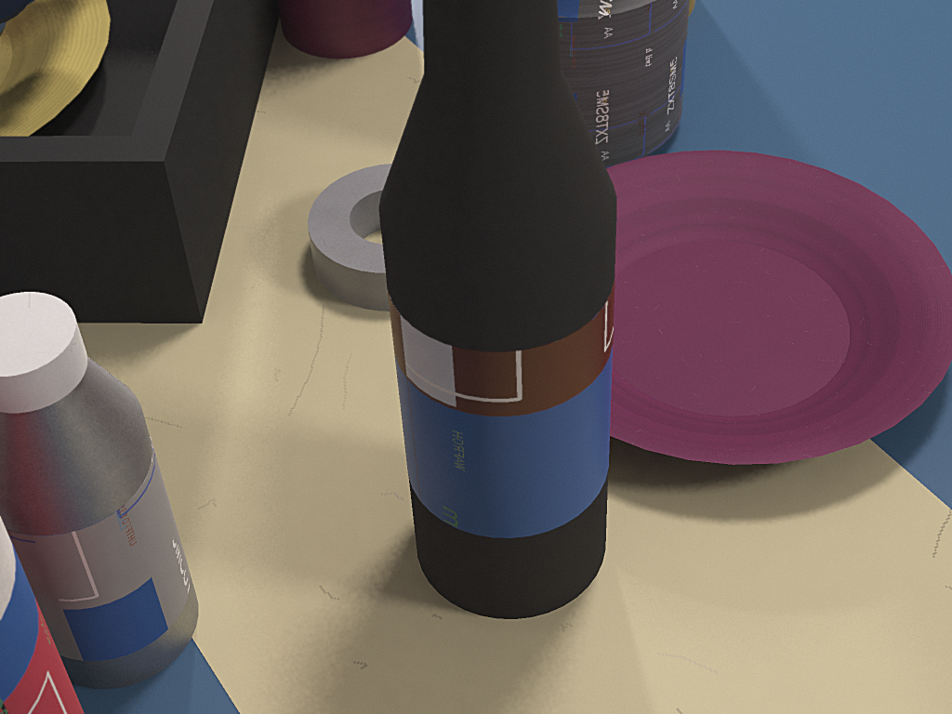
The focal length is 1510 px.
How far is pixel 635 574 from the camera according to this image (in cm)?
46.8

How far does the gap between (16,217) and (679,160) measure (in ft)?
0.803

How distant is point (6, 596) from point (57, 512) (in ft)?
0.203

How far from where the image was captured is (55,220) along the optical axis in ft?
1.713

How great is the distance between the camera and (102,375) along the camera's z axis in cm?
39.5

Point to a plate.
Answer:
[767, 309]

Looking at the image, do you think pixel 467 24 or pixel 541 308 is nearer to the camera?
pixel 467 24

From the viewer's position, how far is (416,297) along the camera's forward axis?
37.4 centimetres

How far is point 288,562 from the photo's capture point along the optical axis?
476 millimetres

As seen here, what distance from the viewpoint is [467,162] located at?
34.7 cm

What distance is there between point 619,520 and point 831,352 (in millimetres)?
103

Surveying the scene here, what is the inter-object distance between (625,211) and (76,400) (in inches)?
9.97

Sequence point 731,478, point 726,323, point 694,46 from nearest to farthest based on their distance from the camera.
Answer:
point 731,478 → point 726,323 → point 694,46

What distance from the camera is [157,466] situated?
0.418 metres

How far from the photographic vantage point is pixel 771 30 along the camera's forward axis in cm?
67.2

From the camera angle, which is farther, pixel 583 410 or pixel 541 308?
pixel 583 410

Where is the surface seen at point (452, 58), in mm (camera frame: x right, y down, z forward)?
(-5, -66, 335)

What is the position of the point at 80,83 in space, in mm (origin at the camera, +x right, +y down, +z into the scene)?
(-166, -115, 635)
